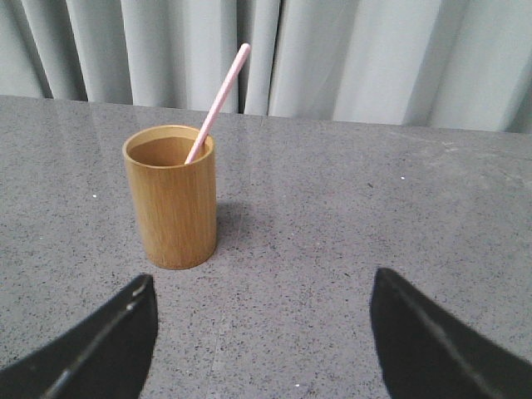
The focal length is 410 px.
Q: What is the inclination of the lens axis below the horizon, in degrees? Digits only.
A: 38
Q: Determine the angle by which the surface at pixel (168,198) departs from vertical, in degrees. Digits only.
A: 1
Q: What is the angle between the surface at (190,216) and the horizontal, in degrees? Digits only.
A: 88
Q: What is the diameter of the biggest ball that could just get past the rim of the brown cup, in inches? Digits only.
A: 2.9
